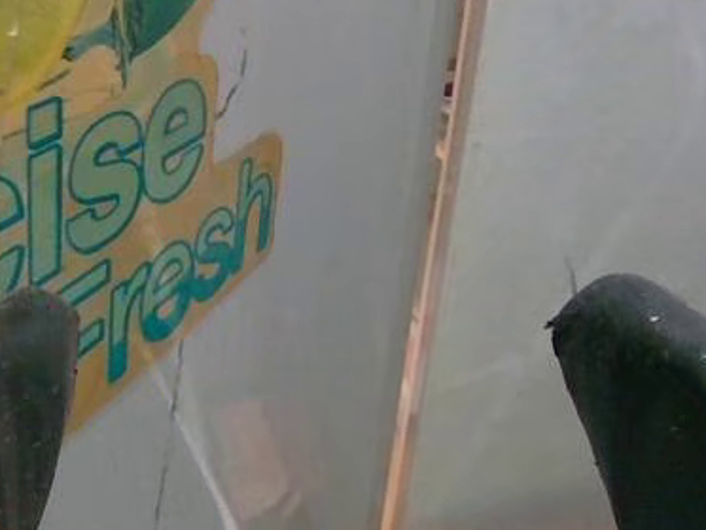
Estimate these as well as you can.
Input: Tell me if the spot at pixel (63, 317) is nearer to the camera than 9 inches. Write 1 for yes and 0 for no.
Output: 1
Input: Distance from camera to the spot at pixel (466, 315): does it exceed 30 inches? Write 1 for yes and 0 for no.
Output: 0
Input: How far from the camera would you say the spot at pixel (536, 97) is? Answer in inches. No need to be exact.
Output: 19 inches
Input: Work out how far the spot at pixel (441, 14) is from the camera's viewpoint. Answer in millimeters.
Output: 432 millimeters
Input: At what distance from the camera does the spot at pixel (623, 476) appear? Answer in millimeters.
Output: 90 millimeters
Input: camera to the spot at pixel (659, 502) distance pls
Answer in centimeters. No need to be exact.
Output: 8 centimeters
